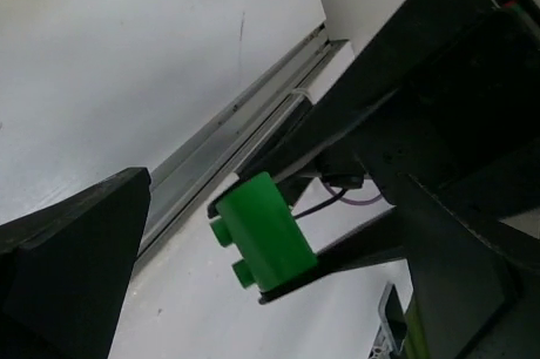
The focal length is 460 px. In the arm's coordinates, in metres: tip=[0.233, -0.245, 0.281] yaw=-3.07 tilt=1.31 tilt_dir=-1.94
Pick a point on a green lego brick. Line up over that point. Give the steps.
Green lego brick: at (256, 222)
Going straight down, the gripper lands at: (262, 181)
Gap right in the picture ≈ -0.002 m
Gap up in the picture ≈ -0.013 m
Picture right, in the arm's axes = (cos(yaw), sin(yaw)) = (cos(-3.07), sin(-3.07)) = (-0.997, -0.072)
Picture up, in the arm's axes = (-sin(yaw), cos(yaw)) = (0.072, -0.997)
Move = gap right · picture right + gap up · picture up = -0.002 · (-0.997, -0.072) + (-0.013) · (0.072, -0.997) = (0.001, 0.013) m
Goal = tip + move = (0.233, -0.245) + (0.001, 0.013) = (0.234, -0.232) m
Distance to move = √(0.001² + 0.013²) = 0.013 m
Lined up before the move (within 0.02 m)? 0.013 < 0.02, so yes
